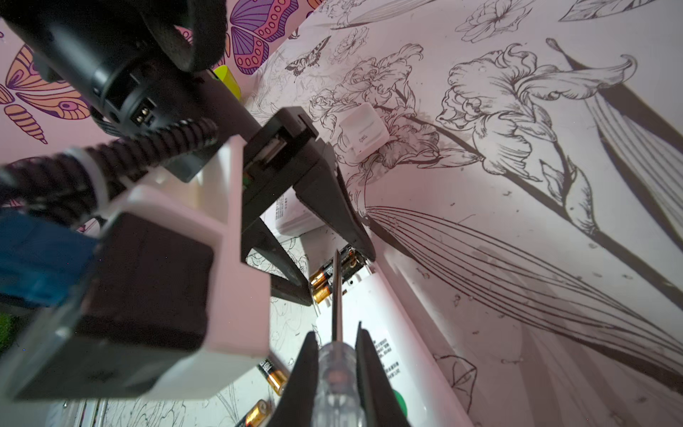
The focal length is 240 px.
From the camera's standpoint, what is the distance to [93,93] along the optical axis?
0.11 metres

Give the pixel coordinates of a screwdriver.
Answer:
[335,296]

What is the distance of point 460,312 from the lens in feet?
0.44

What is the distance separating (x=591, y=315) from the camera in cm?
10.8

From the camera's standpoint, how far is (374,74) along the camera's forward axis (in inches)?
10.69

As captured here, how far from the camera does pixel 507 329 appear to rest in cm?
12.0

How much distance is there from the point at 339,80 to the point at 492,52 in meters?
0.17

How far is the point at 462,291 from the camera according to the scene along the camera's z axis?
0.449ft

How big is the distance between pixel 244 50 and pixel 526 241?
59.0 cm

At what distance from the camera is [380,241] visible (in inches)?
7.00

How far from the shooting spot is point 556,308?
0.11 meters

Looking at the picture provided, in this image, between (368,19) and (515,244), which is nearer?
(515,244)

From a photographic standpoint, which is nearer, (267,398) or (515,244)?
(515,244)

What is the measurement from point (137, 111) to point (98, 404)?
0.34m

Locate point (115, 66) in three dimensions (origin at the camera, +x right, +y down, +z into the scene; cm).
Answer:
(-9.8, -5.9, 10.6)

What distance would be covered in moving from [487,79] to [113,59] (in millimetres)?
236

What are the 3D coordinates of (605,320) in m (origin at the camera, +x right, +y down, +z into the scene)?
(0.118, 0.046, 0.105)

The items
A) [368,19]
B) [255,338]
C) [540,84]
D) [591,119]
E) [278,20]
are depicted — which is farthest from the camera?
[278,20]
